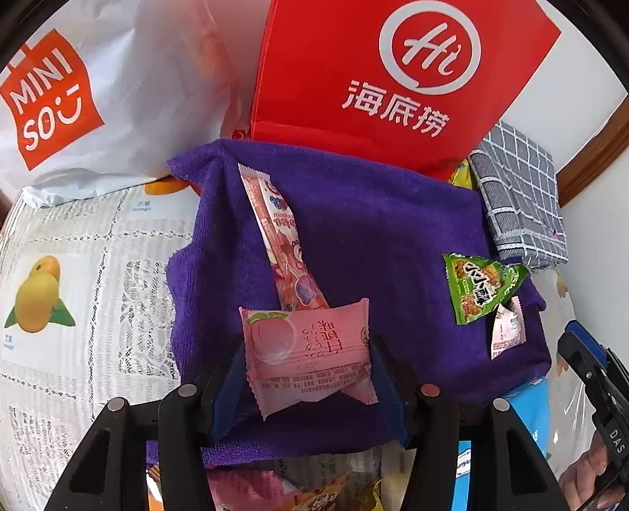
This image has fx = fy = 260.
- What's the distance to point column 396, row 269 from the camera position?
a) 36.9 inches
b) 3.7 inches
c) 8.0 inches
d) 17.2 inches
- c
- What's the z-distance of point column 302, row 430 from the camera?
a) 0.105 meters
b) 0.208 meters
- a
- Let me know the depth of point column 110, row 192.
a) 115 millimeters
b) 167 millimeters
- b
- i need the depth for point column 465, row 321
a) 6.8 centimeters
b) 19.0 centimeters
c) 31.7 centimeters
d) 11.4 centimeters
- b
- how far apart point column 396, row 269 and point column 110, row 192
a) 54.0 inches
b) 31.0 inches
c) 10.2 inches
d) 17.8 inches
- c
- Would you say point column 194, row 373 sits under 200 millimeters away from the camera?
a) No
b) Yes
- b
